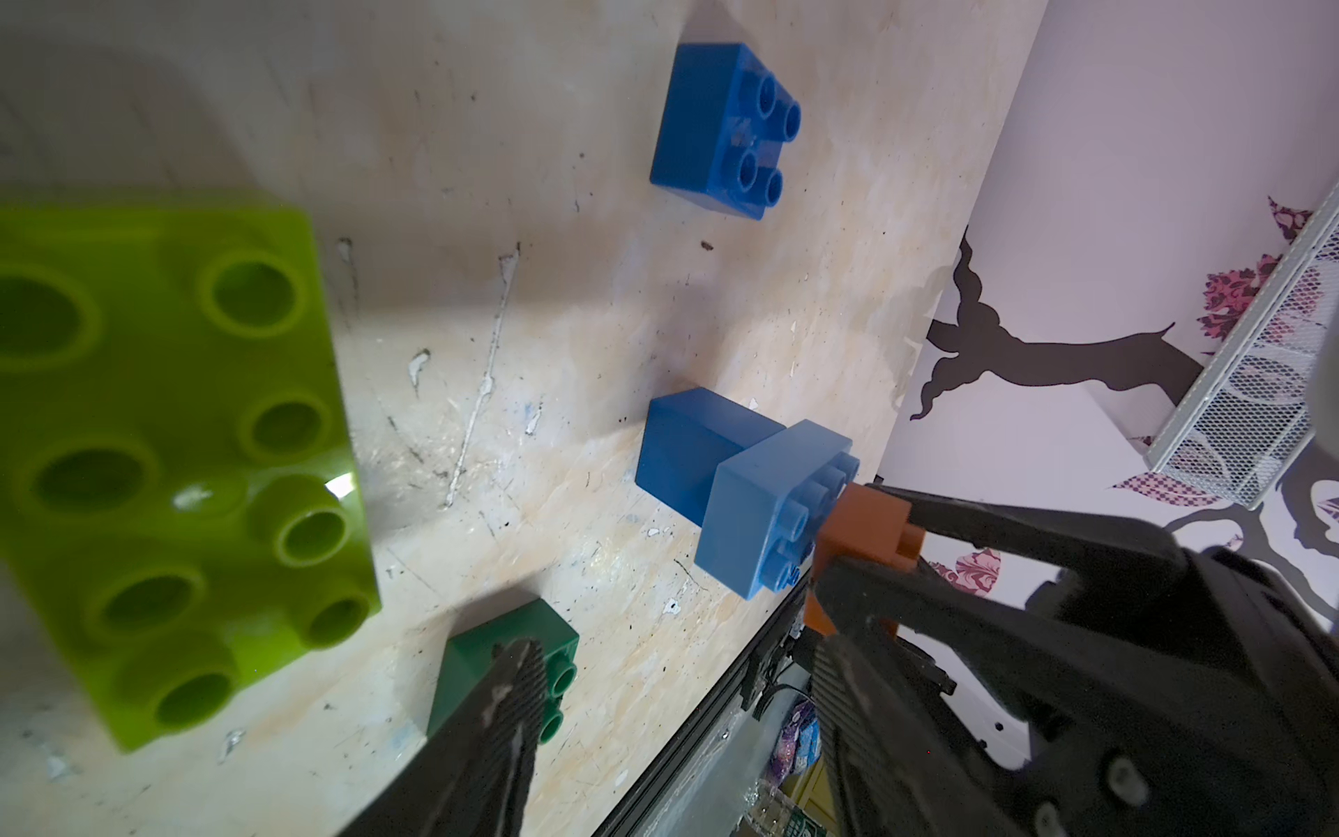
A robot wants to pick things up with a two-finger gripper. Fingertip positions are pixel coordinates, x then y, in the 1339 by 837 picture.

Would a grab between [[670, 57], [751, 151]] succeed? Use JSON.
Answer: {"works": true}

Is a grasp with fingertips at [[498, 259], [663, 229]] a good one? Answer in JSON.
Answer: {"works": false, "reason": "misses"}

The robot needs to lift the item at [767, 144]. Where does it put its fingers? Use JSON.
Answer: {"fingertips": [[685, 262], [752, 12]]}

